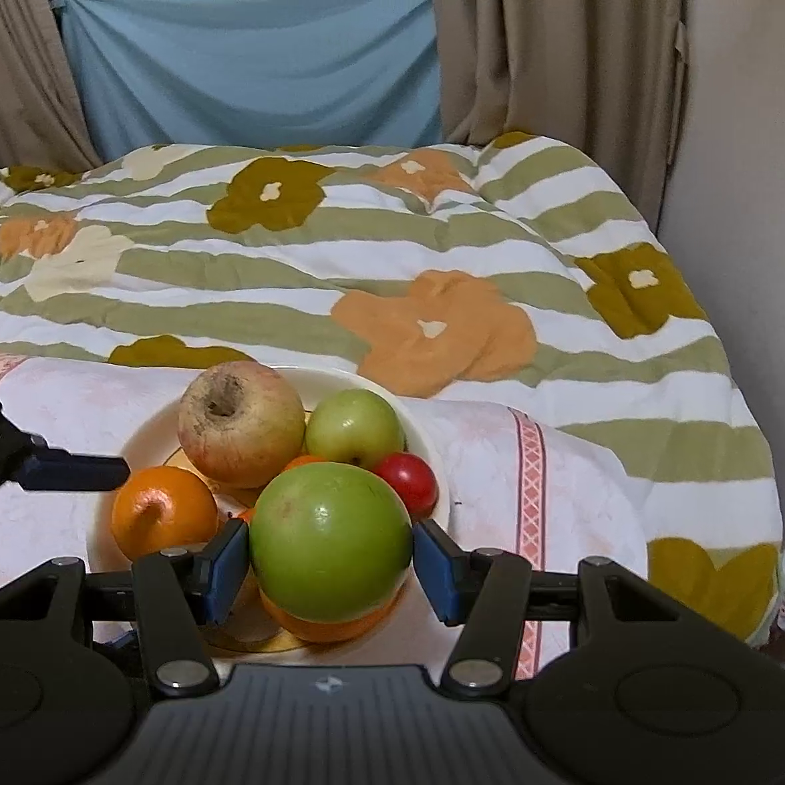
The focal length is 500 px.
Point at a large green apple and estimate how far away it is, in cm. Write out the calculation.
Position in the image: (329, 529)
Endpoints: (250, 542), (411, 542)
Span in the image = 411 - 250 = 161 px
Actual span ≈ 4.4 cm
Depth = focal length * actual span / span in the image = 500 * 4.4 / 161 = 13.7 cm
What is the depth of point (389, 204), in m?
0.801
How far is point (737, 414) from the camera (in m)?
0.454
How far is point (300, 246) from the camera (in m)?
0.800
